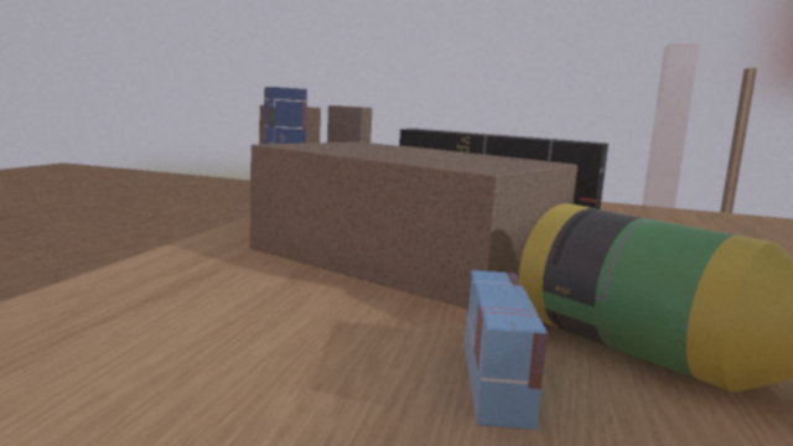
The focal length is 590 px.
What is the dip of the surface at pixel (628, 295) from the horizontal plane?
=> 83 degrees
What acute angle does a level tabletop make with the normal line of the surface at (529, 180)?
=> 0 degrees
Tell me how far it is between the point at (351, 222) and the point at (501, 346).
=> 20 centimeters
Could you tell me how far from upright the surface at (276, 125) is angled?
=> 0 degrees
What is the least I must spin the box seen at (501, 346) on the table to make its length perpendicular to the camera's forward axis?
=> 87 degrees
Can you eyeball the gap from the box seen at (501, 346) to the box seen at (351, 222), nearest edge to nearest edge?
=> 5 centimeters
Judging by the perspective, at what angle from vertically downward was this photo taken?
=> 79 degrees
